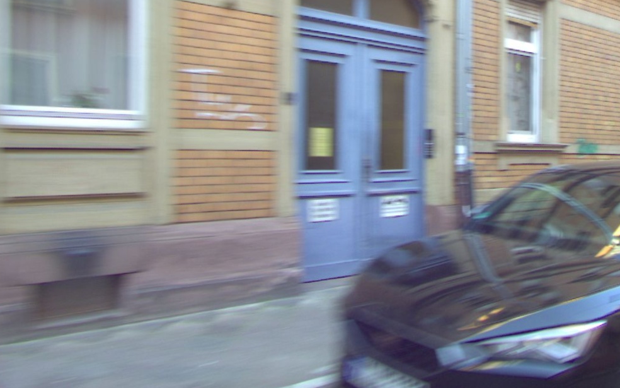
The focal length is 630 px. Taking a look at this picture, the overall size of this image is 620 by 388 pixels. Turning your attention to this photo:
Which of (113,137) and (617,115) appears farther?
(617,115)

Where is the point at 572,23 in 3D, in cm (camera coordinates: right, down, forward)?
(394, -247, 893)

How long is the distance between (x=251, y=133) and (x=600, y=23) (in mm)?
6530

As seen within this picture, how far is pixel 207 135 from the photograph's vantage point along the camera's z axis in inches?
227

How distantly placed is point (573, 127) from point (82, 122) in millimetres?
6966

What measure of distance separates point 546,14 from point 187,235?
6229mm

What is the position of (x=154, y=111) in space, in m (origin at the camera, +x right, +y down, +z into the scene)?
(-1.32, -0.69, 5.49)

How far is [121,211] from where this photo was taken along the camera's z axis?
5380 millimetres

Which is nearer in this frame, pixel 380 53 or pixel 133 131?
pixel 133 131

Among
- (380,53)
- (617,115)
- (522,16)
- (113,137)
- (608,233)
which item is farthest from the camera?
(617,115)

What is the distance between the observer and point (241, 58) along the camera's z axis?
591cm

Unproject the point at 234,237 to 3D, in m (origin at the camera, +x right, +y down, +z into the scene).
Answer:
(-0.67, 0.37, 5.84)

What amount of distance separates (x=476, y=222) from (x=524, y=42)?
532 centimetres

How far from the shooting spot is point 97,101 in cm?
553

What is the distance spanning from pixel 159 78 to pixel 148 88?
0.55 feet

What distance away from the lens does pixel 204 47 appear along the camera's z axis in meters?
5.70

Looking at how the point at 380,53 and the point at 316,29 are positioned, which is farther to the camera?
the point at 380,53

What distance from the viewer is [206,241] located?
5.67 metres

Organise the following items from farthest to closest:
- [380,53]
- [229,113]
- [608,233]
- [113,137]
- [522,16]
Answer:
[522,16] > [380,53] > [229,113] > [113,137] > [608,233]

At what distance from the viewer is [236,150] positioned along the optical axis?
5.93m

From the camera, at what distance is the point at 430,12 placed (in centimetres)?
751

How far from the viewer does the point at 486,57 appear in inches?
310

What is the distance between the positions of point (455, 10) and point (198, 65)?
11.5 feet
